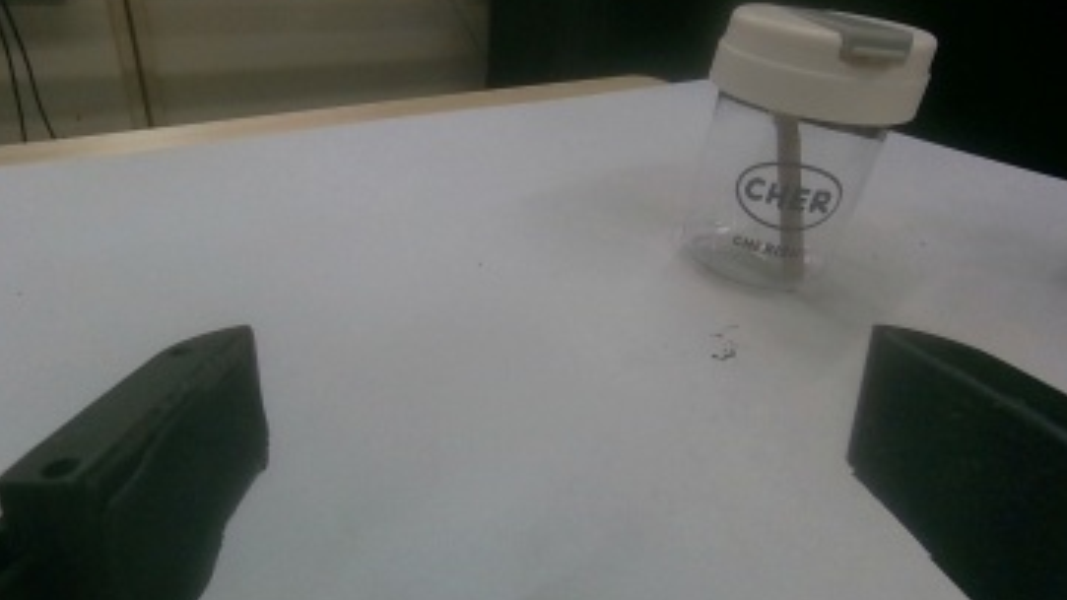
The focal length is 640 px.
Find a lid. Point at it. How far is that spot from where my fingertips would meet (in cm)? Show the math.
Where the fingertips would meet: pixel (549, 347), depth ≈ 11.2 cm
Lid: pixel (820, 66), depth ≈ 24.0 cm
Forward = object depth - fingertip depth = 24.0 - 11.2 = 12.8 cm
Right of the fingertips ≈ 11.5 cm
Down from the fingertips ≈ -9.8 cm
Straight-line distance = √(forward² + right² + down²) = √(12.8² + 11.5² + (-9.8)²) = 19.8 cm
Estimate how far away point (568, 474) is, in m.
0.20
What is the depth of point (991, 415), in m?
0.07
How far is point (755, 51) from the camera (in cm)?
24.6
